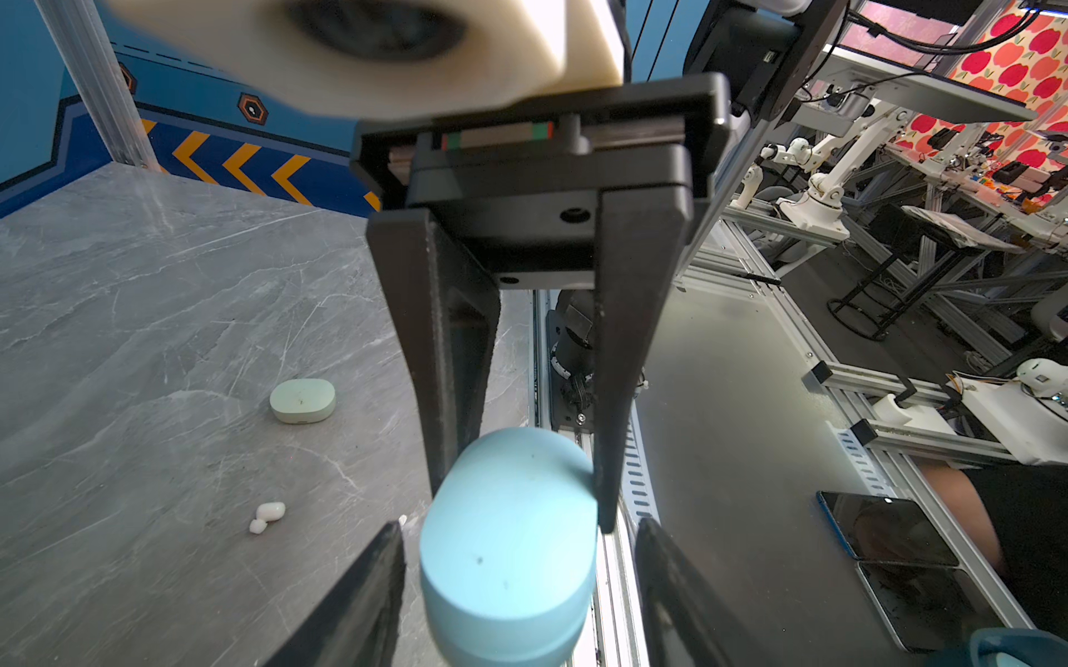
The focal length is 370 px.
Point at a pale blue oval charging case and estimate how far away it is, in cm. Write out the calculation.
Position in the image: (509, 529)
Edge pixels: (420, 547), (596, 547)
Apparent size = 596 - 420 = 176 px
True size ≈ 3.9 cm
Depth = focal length × true size / apparent size = 370 × 3.9 / 176 = 8.2 cm
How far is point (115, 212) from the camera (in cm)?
53.5
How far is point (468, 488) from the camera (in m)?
0.096
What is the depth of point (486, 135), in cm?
9.8
